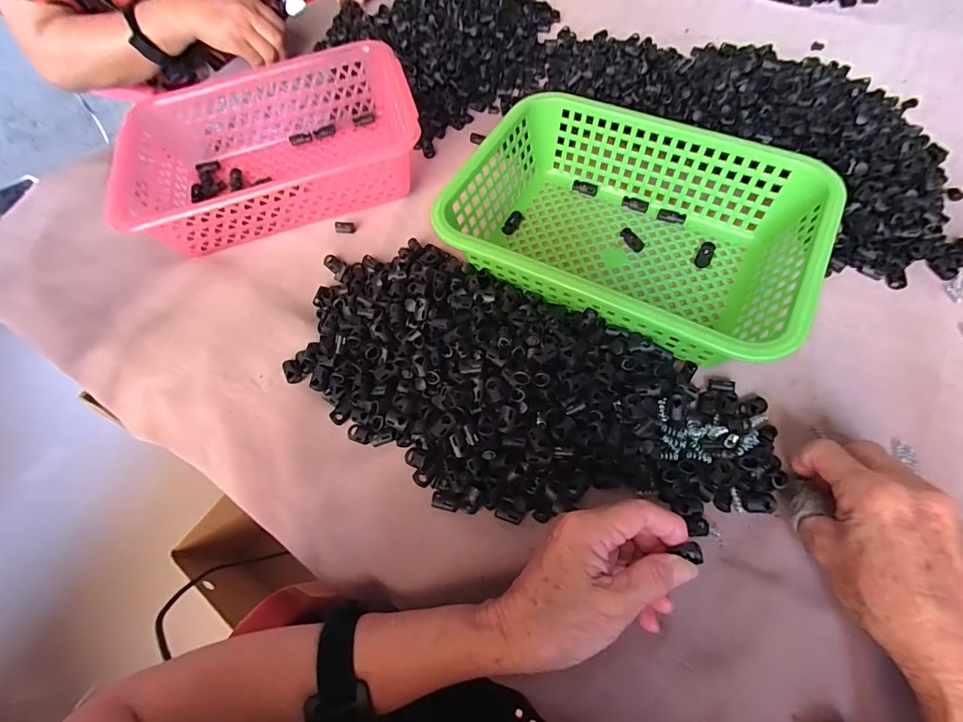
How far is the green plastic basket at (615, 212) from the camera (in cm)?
38.9
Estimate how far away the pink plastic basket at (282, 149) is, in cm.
47.2
